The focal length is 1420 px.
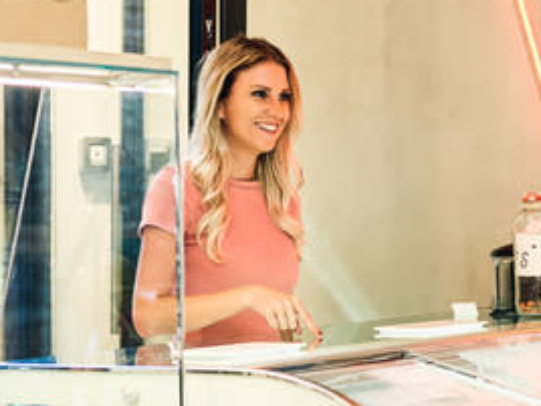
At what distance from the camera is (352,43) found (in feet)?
16.4

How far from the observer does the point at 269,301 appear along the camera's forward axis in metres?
3.01

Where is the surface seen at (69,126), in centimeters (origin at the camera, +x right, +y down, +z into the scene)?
(-32, -12, 229)

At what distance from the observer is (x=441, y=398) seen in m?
2.51

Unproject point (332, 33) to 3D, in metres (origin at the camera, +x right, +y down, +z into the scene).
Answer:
(0.22, -0.59, 5.00)

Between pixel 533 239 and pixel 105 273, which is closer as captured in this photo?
pixel 105 273

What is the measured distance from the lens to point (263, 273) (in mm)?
3408

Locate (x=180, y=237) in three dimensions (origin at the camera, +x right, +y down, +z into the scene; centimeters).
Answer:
(-14, 5, 216)

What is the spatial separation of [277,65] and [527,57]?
1.30 m

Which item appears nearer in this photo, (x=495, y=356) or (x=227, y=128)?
(x=495, y=356)

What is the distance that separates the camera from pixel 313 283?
5.04 metres

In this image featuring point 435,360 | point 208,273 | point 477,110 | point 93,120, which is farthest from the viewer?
point 477,110

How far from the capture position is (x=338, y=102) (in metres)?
5.01

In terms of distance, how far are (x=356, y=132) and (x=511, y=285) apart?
1.16 metres

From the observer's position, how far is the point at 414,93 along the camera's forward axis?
15.9 feet

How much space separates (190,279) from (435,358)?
31.5 inches

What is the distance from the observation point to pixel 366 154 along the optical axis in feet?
16.3

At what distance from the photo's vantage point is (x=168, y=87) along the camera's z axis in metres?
2.23

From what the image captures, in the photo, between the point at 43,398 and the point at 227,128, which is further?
the point at 227,128

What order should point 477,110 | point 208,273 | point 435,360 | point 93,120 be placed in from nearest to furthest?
point 93,120
point 435,360
point 208,273
point 477,110

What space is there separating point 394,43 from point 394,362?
95.5 inches

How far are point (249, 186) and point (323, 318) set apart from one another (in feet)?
5.26
